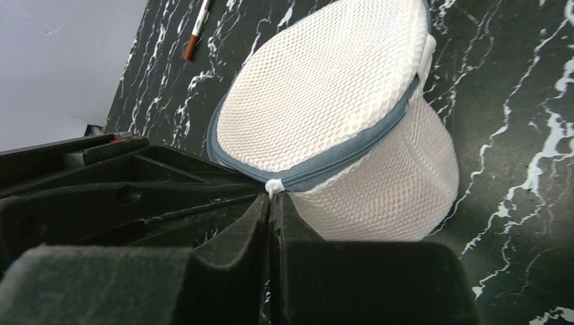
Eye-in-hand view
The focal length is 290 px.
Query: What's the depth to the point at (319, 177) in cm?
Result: about 14.4 cm
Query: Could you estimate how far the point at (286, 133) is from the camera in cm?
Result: about 15.9 cm
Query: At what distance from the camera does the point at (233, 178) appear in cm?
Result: about 16.1 cm
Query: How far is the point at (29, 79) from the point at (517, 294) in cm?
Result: about 80.2 cm
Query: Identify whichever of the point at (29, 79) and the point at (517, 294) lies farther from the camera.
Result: the point at (29, 79)
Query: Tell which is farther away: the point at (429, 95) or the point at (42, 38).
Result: the point at (42, 38)
